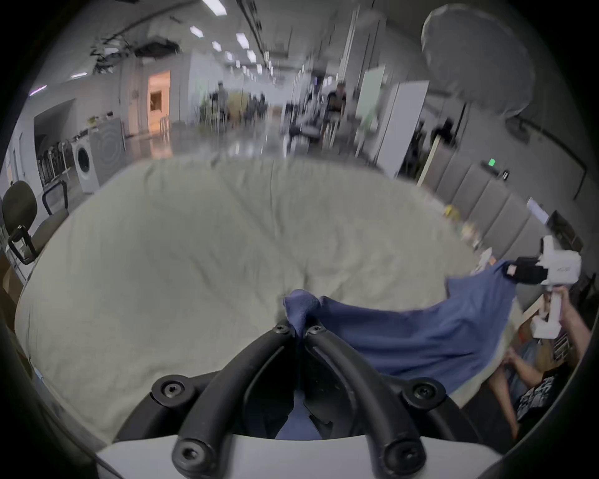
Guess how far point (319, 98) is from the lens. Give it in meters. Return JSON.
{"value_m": 2.96}
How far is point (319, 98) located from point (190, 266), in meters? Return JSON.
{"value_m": 4.09}
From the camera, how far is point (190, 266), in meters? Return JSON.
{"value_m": 0.31}
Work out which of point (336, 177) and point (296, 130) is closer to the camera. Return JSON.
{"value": "point (336, 177)"}
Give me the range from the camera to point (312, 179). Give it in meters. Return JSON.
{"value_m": 0.74}
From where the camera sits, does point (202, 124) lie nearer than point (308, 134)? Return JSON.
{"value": false}
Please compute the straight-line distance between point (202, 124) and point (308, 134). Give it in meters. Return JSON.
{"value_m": 3.83}
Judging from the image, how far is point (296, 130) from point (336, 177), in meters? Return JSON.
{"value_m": 3.29}
